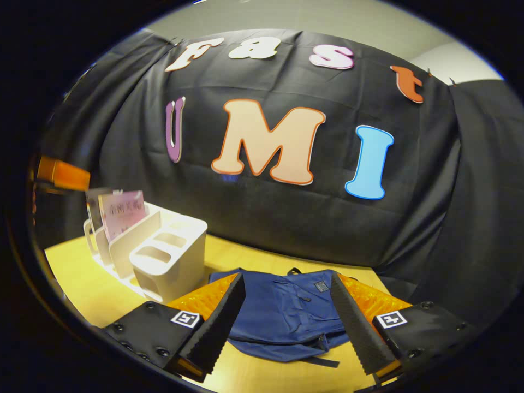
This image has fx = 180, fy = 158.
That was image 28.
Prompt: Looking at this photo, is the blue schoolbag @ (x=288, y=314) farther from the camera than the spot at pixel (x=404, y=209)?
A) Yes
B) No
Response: B

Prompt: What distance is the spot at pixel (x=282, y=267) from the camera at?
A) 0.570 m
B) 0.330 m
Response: A

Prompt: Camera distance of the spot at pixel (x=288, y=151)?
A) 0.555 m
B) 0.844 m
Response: A

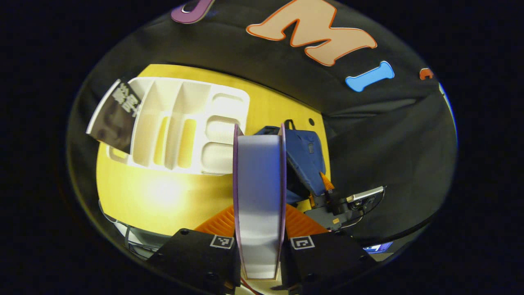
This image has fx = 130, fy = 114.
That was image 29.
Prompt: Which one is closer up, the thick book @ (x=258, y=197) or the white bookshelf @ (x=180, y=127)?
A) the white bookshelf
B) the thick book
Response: B

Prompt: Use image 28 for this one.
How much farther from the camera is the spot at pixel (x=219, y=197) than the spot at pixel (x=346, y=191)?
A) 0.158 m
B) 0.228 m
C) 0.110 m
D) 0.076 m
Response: C

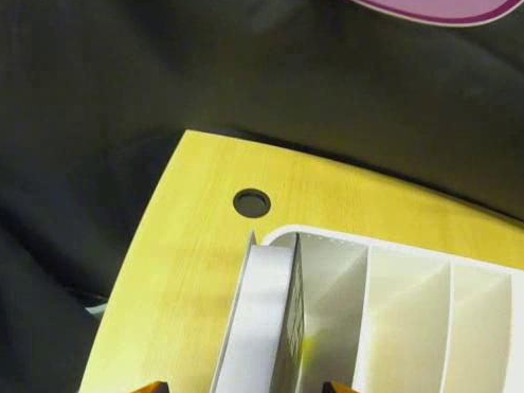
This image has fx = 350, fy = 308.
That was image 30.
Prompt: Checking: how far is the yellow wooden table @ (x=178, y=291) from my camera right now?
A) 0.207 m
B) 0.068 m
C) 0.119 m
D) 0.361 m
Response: D

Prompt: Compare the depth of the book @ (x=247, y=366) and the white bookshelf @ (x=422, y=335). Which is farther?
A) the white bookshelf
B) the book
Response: A

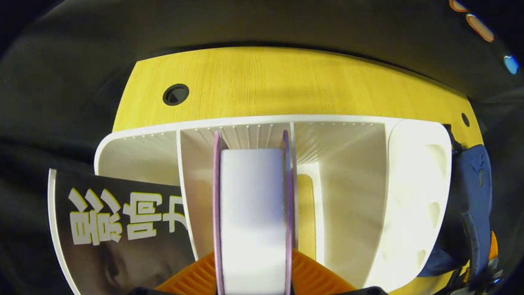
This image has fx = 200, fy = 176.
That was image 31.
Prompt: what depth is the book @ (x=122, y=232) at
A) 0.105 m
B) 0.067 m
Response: A

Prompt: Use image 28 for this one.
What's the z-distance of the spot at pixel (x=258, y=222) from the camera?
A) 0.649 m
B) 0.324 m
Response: A

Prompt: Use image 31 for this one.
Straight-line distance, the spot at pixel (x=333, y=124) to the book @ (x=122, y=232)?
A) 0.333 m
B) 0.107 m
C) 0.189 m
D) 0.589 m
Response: C

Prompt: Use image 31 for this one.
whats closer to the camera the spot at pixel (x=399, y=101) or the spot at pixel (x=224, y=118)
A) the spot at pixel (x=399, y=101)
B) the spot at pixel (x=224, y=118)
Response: B

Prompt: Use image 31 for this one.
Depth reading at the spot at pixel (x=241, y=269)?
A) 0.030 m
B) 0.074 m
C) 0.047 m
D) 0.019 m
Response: B

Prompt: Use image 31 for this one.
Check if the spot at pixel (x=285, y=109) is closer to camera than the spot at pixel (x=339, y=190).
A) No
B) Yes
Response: A

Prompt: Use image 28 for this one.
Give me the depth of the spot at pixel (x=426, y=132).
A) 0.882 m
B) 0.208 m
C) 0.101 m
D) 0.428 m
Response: D

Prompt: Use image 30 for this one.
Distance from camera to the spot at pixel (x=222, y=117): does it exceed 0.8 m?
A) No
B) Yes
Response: A

